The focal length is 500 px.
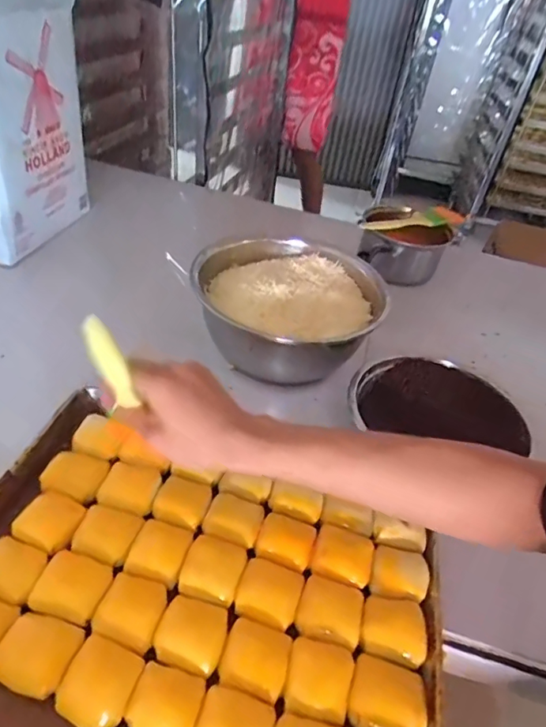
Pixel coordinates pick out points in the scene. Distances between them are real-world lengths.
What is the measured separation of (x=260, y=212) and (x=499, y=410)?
0.69 metres

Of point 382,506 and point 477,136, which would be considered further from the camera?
point 477,136

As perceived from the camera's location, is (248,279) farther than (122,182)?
No

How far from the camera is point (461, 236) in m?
2.23

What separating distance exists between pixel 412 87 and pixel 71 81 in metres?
1.66

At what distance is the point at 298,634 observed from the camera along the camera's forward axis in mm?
392

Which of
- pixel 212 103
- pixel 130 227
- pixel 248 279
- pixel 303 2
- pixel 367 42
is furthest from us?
pixel 367 42

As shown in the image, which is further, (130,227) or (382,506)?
(130,227)

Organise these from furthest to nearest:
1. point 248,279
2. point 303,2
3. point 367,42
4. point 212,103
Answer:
point 367,42
point 303,2
point 212,103
point 248,279

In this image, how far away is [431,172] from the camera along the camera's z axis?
8.648 ft

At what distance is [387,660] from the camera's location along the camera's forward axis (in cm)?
38.5

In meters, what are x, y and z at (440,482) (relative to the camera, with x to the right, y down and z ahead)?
(0.124, 0.088, 0.367)

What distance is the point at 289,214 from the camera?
3.513 ft

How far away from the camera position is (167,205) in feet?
3.72

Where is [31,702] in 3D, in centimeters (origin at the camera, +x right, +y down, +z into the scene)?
(-16.8, 23.6, 34.7)

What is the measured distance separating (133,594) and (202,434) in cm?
14.0

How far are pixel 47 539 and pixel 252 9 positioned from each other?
136.4 centimetres

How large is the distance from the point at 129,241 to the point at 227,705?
104.4 centimetres

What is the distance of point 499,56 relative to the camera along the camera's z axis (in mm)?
2035

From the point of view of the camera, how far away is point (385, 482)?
0.38 metres

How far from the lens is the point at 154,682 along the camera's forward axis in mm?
355

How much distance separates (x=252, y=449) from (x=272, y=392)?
224 millimetres

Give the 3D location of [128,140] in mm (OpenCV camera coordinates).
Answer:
(-477, -735, 1630)
